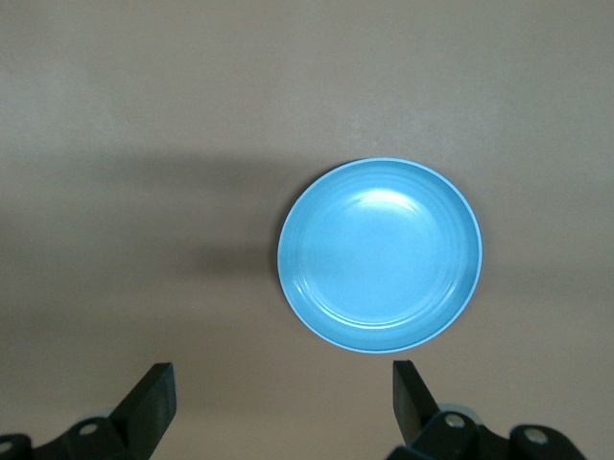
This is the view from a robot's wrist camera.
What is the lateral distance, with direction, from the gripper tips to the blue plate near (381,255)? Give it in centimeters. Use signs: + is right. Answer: 8.6
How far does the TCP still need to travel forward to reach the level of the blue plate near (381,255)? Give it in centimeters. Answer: 21.4
